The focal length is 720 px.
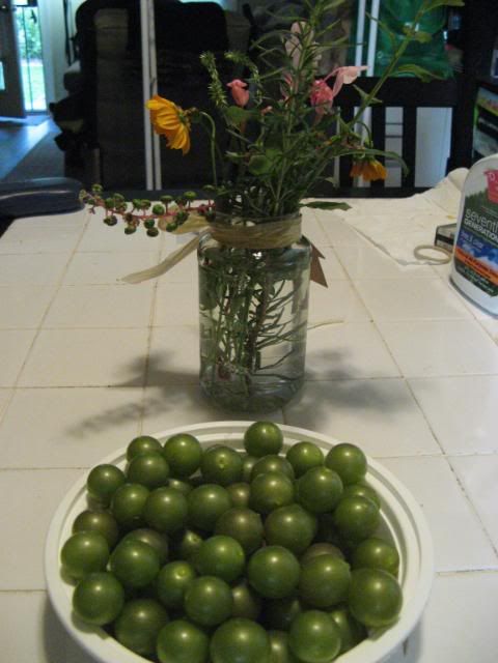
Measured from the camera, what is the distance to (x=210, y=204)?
27.7 inches

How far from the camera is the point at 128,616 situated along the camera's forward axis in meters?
0.43

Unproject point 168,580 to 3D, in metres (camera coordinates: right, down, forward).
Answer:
(-0.05, 0.15, 0.44)

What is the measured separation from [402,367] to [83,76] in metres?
2.57

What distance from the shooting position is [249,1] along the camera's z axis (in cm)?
331

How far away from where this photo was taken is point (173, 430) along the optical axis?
0.61m

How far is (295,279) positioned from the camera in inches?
28.6

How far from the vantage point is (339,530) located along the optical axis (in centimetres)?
50

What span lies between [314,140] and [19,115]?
17.0 ft

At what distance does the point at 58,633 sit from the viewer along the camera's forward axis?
1.71 feet

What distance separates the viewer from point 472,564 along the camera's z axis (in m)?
0.59

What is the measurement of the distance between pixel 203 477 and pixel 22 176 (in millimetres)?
3685

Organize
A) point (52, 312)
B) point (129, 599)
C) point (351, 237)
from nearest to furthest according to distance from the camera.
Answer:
point (129, 599)
point (52, 312)
point (351, 237)

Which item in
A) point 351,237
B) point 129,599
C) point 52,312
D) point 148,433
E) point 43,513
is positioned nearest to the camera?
point 129,599

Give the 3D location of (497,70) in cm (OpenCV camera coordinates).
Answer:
(76, -80, 221)

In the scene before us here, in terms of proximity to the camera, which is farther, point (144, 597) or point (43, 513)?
point (43, 513)

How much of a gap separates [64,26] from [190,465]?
5476 mm

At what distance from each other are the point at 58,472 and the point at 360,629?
1.16 feet

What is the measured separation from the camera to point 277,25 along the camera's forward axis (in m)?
2.33

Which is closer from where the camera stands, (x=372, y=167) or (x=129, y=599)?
(x=129, y=599)

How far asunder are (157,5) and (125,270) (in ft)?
6.07

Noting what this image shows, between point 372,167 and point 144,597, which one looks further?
point 372,167

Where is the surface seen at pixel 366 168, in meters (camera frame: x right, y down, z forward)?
(0.11, -0.16, 0.69)
